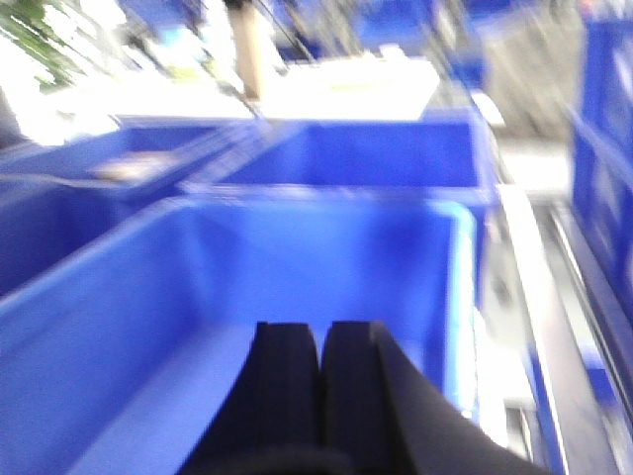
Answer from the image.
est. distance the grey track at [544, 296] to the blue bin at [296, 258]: 314 millimetres
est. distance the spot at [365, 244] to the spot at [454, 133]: 418 millimetres
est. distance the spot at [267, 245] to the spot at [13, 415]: 273 millimetres
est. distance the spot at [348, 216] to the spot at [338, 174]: 454 millimetres
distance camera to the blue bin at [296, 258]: 551 millimetres
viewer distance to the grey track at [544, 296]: 607 millimetres
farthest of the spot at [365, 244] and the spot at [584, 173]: the spot at [584, 173]
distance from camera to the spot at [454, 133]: 851 millimetres
